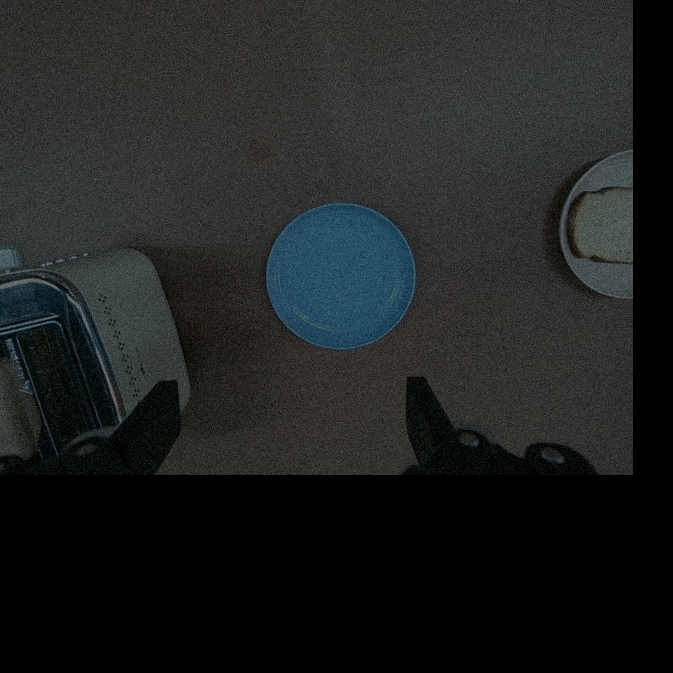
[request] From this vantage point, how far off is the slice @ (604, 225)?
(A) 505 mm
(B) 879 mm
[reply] A
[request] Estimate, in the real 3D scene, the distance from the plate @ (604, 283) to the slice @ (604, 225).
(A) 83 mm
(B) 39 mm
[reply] A
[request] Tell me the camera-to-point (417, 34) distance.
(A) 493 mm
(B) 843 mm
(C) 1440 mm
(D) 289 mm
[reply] A
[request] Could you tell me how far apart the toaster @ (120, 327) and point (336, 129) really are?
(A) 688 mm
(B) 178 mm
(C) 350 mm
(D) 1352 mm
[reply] C
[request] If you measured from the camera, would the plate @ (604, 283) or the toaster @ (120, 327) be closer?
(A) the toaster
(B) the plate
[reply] A
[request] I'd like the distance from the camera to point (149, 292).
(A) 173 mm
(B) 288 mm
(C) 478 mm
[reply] C
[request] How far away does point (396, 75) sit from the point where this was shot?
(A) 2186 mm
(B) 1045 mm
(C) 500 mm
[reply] C
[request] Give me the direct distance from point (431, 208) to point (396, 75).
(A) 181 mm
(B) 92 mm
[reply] A
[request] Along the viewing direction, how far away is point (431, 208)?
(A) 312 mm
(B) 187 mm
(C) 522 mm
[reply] C
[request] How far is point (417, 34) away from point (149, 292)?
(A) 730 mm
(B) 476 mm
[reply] B
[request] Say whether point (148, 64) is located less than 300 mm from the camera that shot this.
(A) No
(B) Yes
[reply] A
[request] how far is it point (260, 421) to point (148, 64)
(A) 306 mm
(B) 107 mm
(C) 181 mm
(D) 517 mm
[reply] D
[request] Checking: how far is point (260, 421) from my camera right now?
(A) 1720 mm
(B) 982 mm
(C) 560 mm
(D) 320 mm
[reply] C
